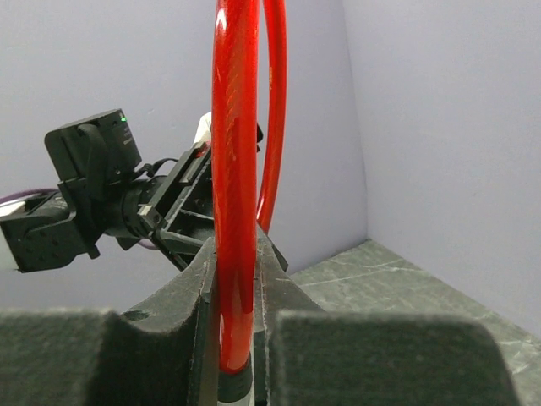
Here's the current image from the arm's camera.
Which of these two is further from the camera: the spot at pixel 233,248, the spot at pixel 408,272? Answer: The spot at pixel 408,272
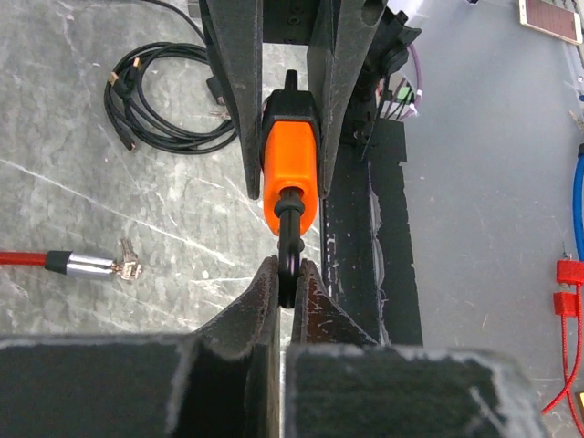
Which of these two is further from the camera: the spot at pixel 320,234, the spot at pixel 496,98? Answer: The spot at pixel 496,98
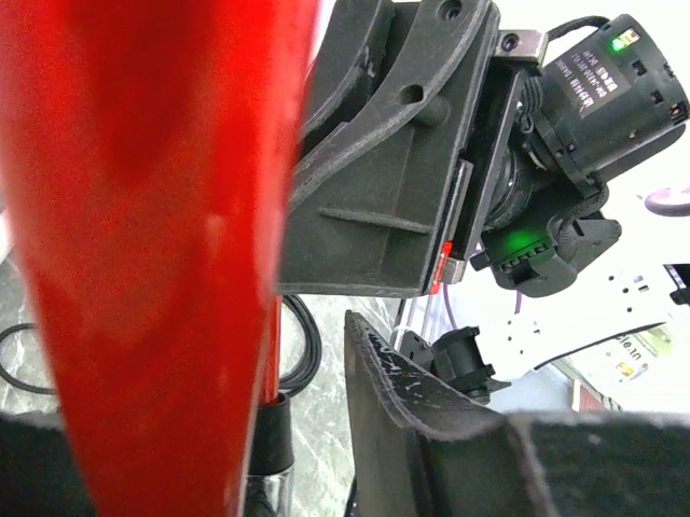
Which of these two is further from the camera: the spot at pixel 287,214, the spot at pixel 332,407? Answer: The spot at pixel 332,407
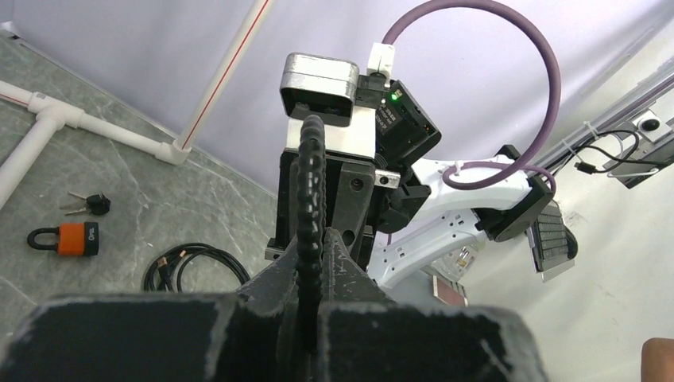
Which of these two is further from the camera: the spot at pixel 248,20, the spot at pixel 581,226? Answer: The spot at pixel 581,226
